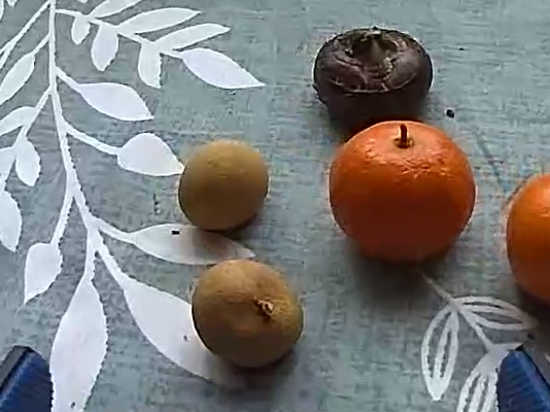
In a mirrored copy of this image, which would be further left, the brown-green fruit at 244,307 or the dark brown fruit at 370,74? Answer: the dark brown fruit
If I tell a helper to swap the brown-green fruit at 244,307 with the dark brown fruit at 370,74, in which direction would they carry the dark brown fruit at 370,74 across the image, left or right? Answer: left
